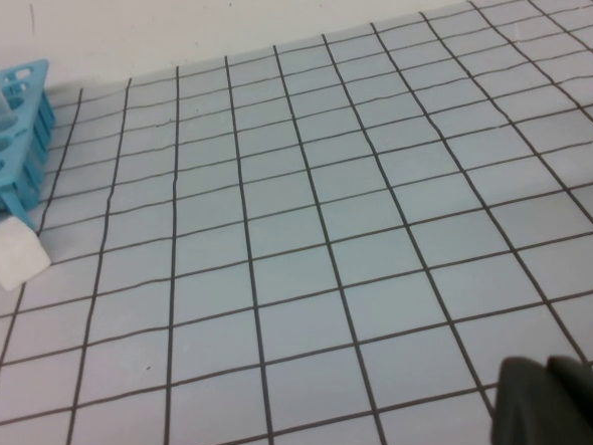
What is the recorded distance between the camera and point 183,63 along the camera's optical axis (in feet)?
1.965

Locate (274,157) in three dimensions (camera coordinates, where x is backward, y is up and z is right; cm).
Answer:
(-45.6, 4.9, -1.6)

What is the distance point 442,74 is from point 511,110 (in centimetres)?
7.9

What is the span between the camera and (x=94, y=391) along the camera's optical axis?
31.4cm

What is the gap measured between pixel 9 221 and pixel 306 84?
0.879 ft

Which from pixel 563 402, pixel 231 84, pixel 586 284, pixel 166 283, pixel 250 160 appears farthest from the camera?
pixel 231 84

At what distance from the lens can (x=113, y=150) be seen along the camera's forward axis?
0.499 m

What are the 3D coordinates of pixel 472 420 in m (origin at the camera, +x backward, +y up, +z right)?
(-0.269, -0.087, 0.078)

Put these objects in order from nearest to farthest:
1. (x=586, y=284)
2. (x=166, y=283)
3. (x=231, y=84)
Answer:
(x=586, y=284), (x=166, y=283), (x=231, y=84)

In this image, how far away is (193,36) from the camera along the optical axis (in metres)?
0.584

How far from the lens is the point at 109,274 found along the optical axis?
0.382 m

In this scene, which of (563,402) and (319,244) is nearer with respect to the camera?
(563,402)

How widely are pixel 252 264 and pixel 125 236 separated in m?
0.099

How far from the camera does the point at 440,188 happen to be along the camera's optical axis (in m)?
0.397

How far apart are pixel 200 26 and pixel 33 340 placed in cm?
34.7

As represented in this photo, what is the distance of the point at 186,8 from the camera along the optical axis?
0.567 meters

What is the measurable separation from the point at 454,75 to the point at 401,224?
190mm

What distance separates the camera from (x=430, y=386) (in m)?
0.285

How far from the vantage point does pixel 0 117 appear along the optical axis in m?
0.450

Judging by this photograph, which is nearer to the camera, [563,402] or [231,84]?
[563,402]

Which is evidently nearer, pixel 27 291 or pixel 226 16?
pixel 27 291

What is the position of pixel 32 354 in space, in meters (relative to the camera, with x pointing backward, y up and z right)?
(-0.341, -0.074, -0.148)

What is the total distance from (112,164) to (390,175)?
0.221 m
